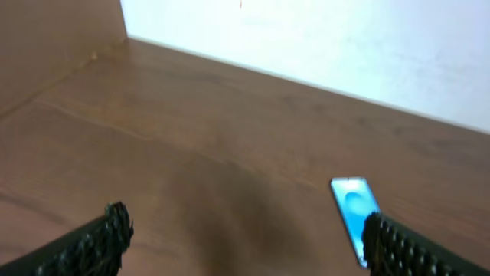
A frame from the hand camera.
Question: Is it a move to the right to line the TCP up with the phone located at (354, 198)? Write 1 for yes and 0 for no.
Answer: 1

Question: The phone located at (354, 198) — how far ahead of the fingertips along the approach axis? Measure in cm.
Answer: I'd say 29.1 cm.

